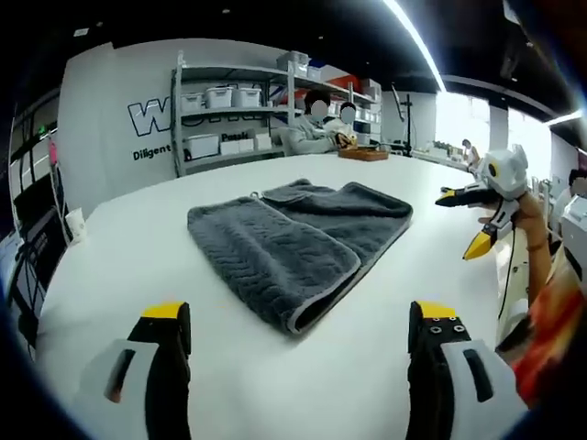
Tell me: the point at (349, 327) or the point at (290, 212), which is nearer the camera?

The point at (349, 327).

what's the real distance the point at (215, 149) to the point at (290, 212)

2188 mm.

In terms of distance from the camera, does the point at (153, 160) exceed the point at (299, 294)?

Yep.

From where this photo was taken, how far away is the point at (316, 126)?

1668 mm.

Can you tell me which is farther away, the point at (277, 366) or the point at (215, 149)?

The point at (215, 149).

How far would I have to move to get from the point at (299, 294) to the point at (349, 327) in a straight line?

63 mm.

